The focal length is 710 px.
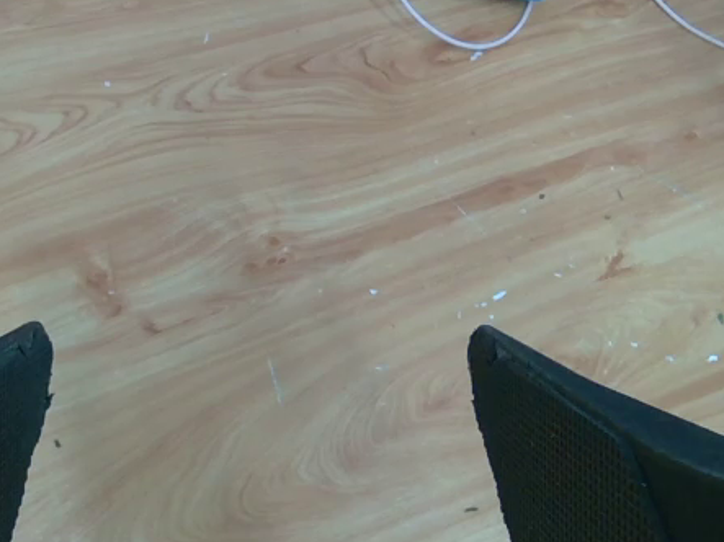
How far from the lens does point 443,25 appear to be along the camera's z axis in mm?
443

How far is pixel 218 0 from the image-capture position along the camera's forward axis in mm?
405

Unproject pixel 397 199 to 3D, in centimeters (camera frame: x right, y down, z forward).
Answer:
(1.8, -4.0, 39.8)

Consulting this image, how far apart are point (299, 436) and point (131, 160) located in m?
0.167

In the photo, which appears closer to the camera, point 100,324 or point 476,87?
point 100,324

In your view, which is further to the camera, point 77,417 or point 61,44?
point 61,44

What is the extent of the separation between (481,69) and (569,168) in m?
0.080

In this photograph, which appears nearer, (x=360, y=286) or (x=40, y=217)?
(x=40, y=217)

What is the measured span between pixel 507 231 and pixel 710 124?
0.167 m

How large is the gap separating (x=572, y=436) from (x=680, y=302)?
0.356 metres

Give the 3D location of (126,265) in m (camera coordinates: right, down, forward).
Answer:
(-0.119, -0.003, 0.343)

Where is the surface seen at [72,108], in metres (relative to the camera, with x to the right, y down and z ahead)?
(-0.156, -0.088, 0.360)

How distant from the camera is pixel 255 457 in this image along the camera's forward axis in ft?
1.096

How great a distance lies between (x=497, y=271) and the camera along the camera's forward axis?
0.401 m

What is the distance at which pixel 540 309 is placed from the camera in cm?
40.1

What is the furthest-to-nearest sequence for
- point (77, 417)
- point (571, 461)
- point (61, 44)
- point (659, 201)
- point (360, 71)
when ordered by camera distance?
point (659, 201) → point (360, 71) → point (61, 44) → point (77, 417) → point (571, 461)

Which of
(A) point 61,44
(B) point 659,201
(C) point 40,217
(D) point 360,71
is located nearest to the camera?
(C) point 40,217

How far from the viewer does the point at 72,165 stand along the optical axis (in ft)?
1.149

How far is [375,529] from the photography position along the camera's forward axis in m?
0.341

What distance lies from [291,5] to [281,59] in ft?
0.129

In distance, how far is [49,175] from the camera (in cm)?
34.5

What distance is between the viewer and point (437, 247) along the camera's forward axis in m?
0.395

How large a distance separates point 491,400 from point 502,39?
0.358m
